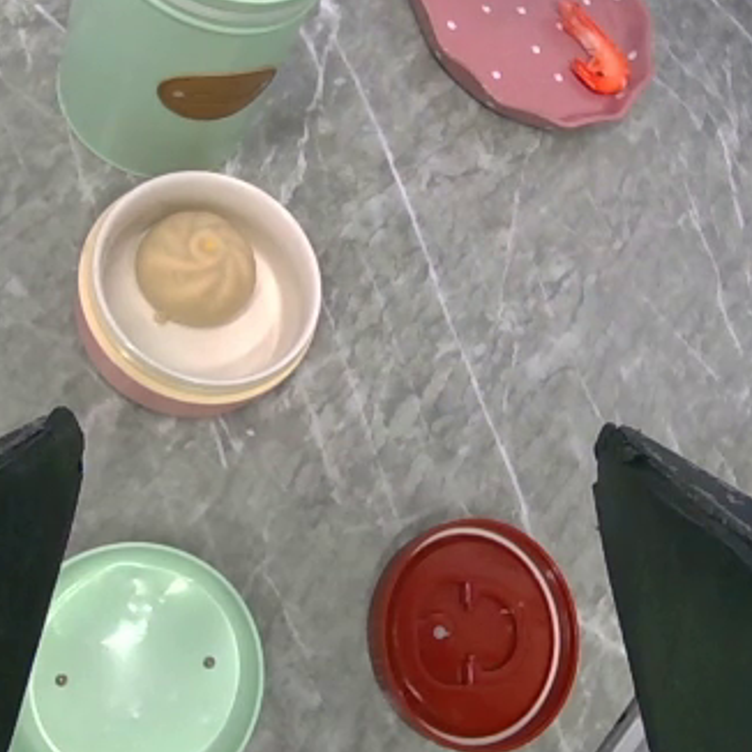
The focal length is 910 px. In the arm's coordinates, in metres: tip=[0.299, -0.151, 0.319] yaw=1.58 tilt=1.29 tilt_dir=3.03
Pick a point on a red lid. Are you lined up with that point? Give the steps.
Red lid: at (474, 619)
Spot straight below the gripper: (106, 603)
Offset right in the image ≈ 0.190 m
Offset up in the image ≈ 0.002 m
Image right, in the arm's axes = (cos(yaw), sin(yaw)) = (cos(1.58), sin(1.58)) = (-0.009, 1.000)
Image up, in the arm's axes = (-sin(yaw), cos(yaw)) = (-1.000, -0.009)
Move = offset right · image right + offset up · image up = 0.190 · (-0.009, 1.000) + 0.002 · (-1.000, -0.009) = (-0.004, 0.190) m
Goal = tip + move = (0.299, -0.151) + (-0.004, 0.190) = (0.295, 0.039) m
Distance to move = √((-0.004)² + 0.190²) = 0.190 m
Lined up (within 0.02 m)? 0.190 ≥ 0.02, so no
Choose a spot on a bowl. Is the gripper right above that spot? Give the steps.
Bowl: at (139, 709)
Spot straight below the gripper: (106, 603)
Offset right in the image ≈ 0.020 m
Offset up in the image ≈ -0.043 m
Image right, in the arm's axes = (cos(yaw), sin(yaw)) = (cos(1.58), sin(1.58)) = (-0.009, 1.000)
Image up, in the arm's axes = (-sin(yaw), cos(yaw)) = (-1.000, -0.009)
Move = offset right · image right + offset up · image up = 0.020 · (-0.009, 1.000) + (-0.043) · (-1.000, -0.009) = (0.043, 0.020) m
Goal = tip + move = (0.299, -0.151) + (0.043, 0.020) = (0.342, -0.131) m
Distance to move = √(0.043² + 0.020²) = 0.047 m
Lined up (within 0.02 m)? 0.047 ≥ 0.02, so no
